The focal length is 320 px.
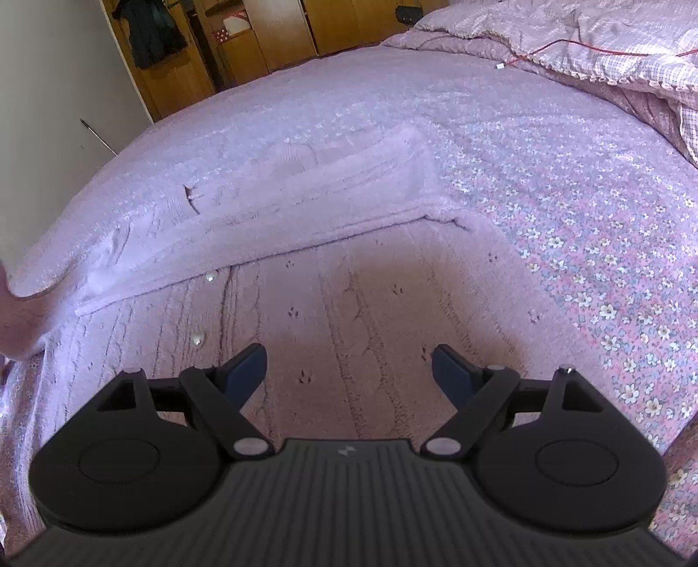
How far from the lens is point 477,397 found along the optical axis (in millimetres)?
74

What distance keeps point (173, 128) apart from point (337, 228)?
1.037 metres

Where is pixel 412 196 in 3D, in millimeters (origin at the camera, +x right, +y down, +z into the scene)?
(57, -72, 287)

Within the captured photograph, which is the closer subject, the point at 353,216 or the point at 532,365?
the point at 532,365

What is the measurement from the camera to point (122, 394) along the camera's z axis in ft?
0.232

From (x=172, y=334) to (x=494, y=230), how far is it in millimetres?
281

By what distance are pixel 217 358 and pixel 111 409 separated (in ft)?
0.513

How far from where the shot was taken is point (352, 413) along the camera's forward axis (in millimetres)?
167

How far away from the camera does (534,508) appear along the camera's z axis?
0.117 feet

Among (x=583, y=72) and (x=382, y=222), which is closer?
(x=382, y=222)

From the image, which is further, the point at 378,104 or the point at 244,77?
the point at 244,77

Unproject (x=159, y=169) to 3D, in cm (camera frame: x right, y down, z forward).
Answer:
(-43.3, -24.0, 61.4)

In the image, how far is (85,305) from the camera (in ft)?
1.041

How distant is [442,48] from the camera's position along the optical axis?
34.80 inches

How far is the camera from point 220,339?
227 millimetres

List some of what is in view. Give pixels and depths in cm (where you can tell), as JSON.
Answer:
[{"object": "floral bedspread", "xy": [611, 262], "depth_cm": 18.8}, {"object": "rumpled quilt", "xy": [589, 48]}]

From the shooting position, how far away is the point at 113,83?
2.089 meters

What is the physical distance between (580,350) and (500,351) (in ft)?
0.168
